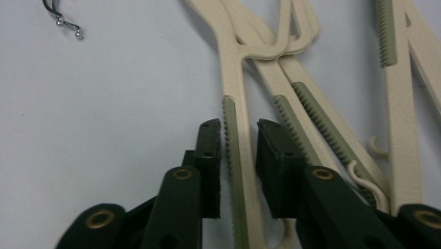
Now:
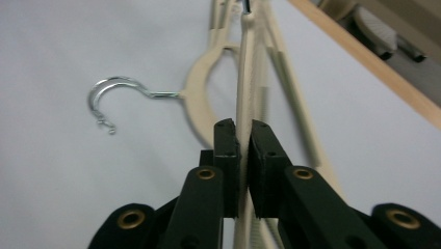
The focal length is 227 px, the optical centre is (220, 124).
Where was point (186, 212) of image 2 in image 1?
on the gripper
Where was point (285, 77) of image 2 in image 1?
out of view
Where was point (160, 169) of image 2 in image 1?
[149, 73]
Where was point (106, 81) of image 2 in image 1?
out of view
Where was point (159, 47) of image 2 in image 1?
out of view
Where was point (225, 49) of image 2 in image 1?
out of view
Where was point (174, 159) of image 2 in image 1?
[167, 57]
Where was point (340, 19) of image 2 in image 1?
out of view
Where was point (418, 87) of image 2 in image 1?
out of view
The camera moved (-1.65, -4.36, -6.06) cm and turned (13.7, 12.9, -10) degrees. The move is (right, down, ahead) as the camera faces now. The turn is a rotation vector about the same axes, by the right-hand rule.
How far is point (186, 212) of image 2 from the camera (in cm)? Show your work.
Match in image 1: it moves with the camera, so can't triangulate
Depth ≈ 5.6 cm
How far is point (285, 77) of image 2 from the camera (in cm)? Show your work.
Match in image 1: out of view, so can't triangulate
Depth ≈ 26.7 cm
